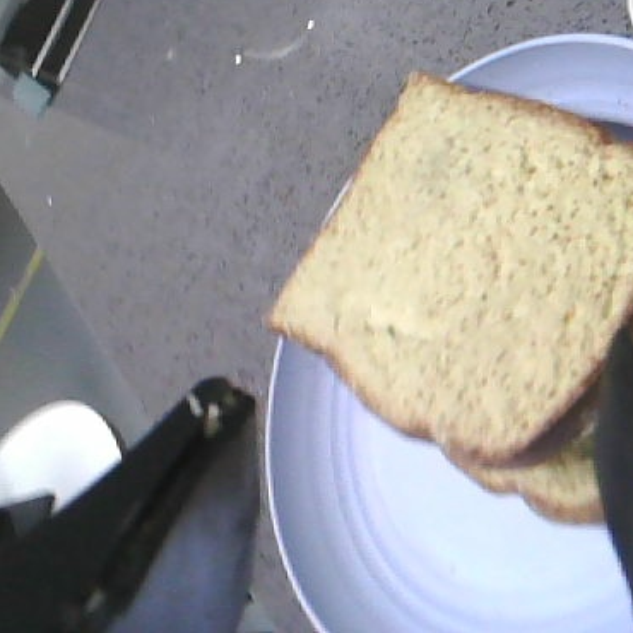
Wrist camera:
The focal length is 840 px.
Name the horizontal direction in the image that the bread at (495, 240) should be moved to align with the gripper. left
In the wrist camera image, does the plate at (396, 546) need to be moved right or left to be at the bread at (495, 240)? right
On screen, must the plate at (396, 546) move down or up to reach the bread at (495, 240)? up
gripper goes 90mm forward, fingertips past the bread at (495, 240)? no
